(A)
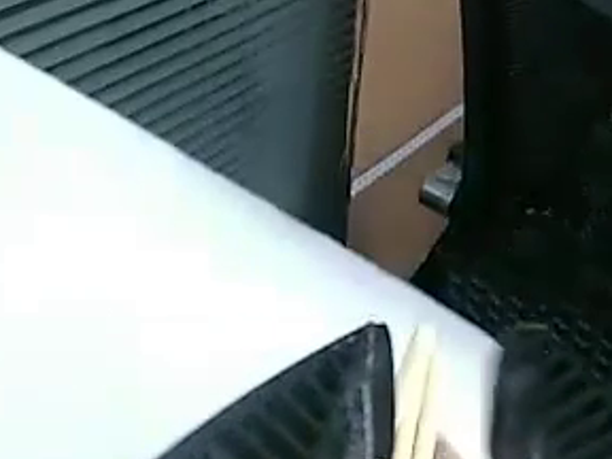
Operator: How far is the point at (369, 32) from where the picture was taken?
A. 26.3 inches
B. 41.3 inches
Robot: B.
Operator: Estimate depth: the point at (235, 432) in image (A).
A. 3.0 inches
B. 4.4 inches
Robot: B.
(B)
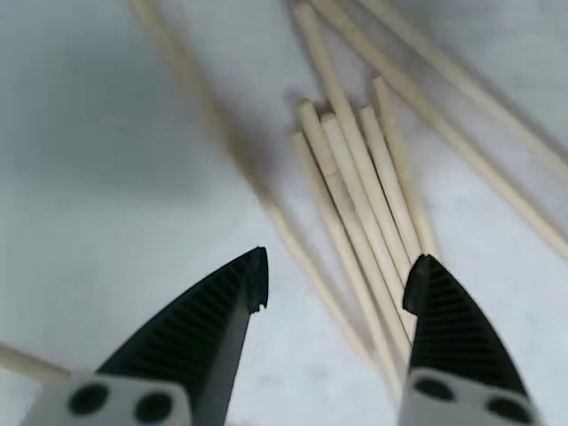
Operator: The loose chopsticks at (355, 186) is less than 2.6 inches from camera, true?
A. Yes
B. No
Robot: B.
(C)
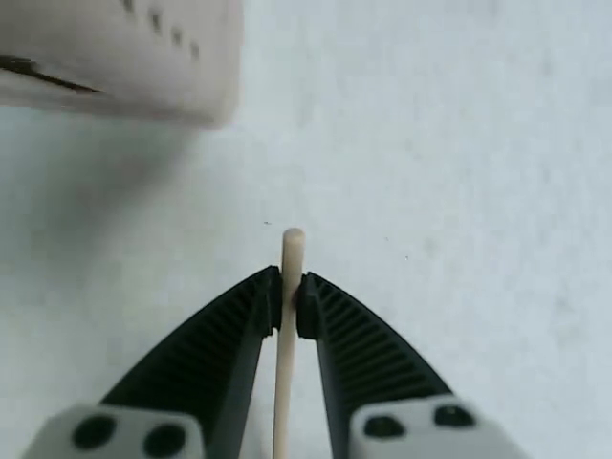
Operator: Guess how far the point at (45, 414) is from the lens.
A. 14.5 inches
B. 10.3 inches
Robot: B.
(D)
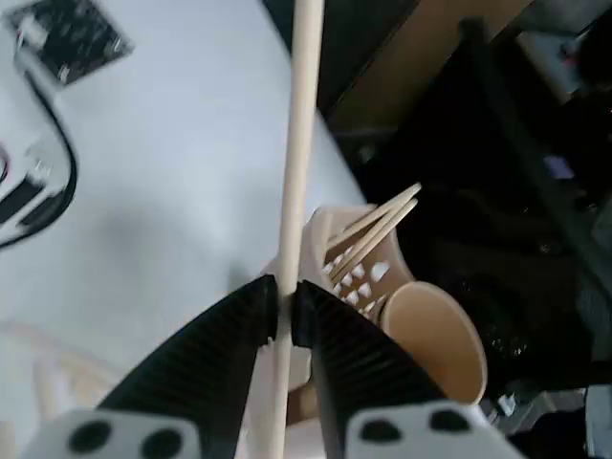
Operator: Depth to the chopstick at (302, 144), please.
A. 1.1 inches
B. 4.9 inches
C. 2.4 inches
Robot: B.
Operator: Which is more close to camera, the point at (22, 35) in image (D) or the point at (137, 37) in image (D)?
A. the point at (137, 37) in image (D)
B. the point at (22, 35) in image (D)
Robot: B.
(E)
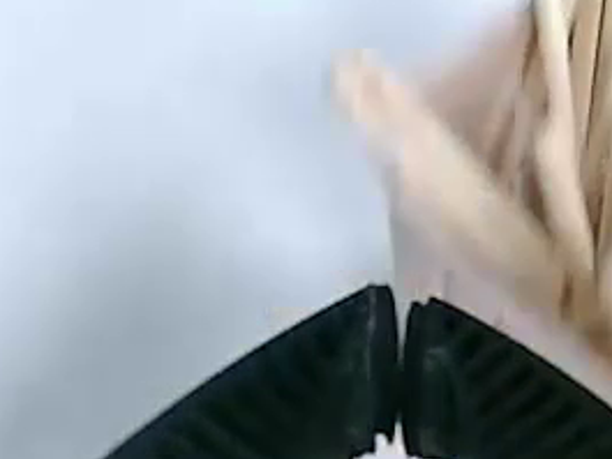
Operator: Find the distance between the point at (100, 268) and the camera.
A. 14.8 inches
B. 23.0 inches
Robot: A.
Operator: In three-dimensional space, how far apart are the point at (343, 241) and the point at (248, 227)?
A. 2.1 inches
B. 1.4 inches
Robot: B.
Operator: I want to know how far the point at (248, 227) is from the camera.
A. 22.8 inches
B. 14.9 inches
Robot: B.
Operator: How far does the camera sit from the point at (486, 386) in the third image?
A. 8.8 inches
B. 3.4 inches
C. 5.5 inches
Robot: A.
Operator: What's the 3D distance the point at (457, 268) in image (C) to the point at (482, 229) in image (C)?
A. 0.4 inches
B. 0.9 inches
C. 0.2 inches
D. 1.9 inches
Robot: B.
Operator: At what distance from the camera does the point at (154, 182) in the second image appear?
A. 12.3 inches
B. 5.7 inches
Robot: B.
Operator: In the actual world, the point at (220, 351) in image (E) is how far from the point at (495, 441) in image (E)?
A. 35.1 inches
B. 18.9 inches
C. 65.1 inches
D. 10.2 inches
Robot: D.
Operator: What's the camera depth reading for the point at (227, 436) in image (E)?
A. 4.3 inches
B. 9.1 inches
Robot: A.
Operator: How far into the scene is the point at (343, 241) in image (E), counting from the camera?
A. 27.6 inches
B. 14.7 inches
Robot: B.
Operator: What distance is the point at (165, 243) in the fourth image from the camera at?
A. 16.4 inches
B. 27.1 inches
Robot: A.
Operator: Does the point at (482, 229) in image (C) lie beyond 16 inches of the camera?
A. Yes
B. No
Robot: B.
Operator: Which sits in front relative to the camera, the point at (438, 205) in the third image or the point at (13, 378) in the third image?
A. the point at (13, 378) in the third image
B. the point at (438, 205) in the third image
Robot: B.
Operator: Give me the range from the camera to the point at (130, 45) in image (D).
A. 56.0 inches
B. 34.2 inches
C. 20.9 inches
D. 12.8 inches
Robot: C.
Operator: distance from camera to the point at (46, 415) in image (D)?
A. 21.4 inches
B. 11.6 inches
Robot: B.
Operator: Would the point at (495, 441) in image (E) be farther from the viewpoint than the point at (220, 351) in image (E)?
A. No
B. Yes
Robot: A.
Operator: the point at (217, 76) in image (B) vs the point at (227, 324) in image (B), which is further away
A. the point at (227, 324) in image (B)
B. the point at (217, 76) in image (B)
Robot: B.
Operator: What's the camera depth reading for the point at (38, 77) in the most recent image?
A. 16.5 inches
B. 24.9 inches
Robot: A.
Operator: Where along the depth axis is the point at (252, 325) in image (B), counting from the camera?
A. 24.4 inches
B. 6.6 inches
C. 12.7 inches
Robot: B.
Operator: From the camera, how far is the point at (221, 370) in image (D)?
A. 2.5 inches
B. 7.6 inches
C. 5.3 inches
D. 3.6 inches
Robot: D.
